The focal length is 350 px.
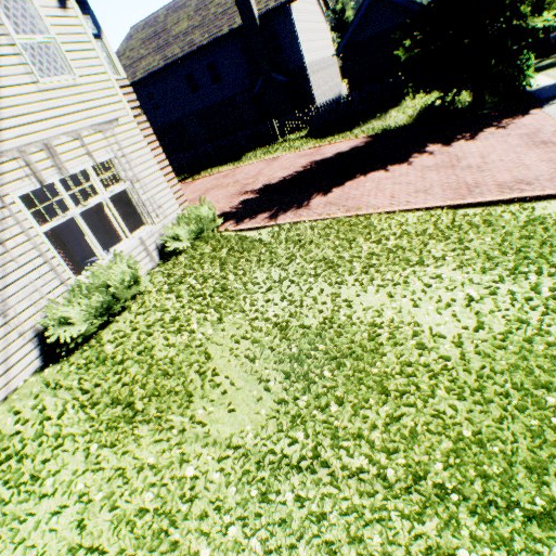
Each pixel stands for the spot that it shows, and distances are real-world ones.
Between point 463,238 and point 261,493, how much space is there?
6.04 m

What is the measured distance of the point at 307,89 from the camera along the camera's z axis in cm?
2380

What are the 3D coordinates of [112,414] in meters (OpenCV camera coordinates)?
(-2.31, 1.90, 4.81)

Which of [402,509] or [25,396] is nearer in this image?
[402,509]

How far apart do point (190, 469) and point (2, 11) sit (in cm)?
924

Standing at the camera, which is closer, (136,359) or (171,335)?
(136,359)

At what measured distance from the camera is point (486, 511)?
10.1 feet

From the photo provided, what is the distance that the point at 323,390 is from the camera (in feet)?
15.1

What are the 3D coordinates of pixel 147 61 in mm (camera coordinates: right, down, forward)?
(-10058, -16741, 27162)

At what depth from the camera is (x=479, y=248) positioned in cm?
659

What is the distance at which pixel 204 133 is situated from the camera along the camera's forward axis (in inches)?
1102

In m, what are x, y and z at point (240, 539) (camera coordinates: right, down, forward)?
(-0.37, 2.57, 3.37)

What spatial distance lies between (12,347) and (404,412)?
652cm

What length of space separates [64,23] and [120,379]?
8.03 m

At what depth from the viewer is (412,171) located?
11480mm

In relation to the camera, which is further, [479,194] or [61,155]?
[479,194]

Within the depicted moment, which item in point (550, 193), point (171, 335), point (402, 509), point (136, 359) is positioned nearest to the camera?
point (402, 509)

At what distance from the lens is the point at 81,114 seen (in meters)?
7.93

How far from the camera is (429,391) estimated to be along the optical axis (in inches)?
167

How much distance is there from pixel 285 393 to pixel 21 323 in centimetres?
505

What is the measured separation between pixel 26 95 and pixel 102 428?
6551mm

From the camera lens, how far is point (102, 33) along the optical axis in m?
9.39

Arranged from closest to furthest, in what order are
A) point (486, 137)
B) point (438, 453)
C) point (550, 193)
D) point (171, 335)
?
point (438, 453) → point (171, 335) → point (550, 193) → point (486, 137)
